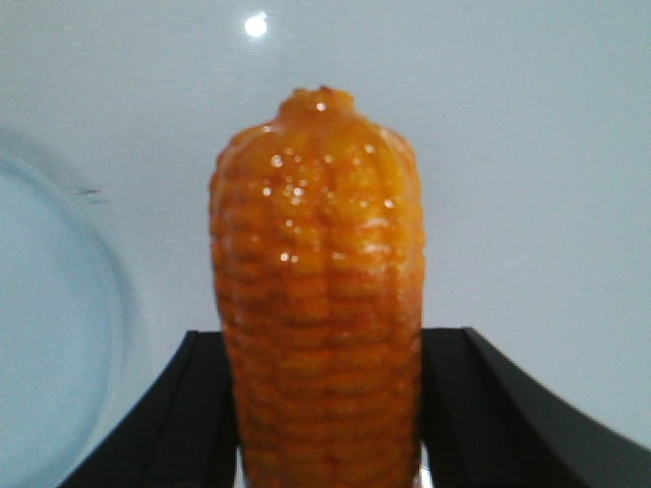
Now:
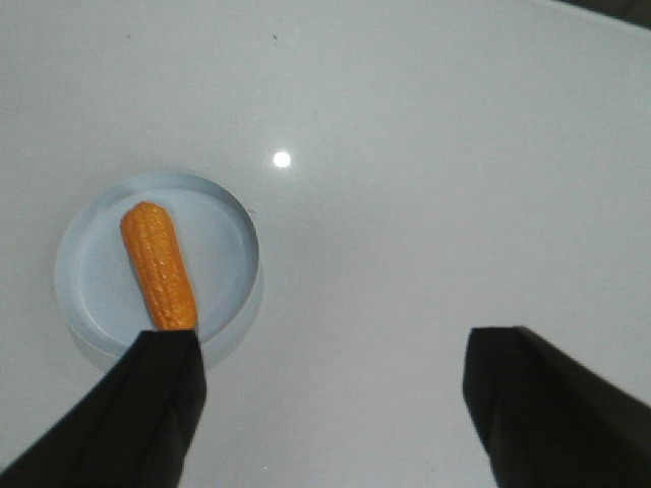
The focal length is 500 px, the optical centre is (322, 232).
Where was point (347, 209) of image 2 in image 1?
hidden
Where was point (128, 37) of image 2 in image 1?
out of view
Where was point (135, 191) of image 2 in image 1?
out of view
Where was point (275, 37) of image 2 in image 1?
out of view
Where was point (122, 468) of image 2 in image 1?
on the gripper
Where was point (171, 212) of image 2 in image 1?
out of view
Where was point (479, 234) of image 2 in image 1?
[577, 168]
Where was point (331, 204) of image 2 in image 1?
hidden
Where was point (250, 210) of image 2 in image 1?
[94, 179]
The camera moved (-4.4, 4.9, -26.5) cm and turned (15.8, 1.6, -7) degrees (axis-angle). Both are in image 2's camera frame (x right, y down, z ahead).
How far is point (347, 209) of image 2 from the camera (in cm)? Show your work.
Match in image 1: hidden, so can't triangulate
Depth ≈ 51.0 cm
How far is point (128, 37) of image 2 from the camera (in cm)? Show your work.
Match in image 1: out of view, so can't triangulate
Depth ≈ 56.9 cm
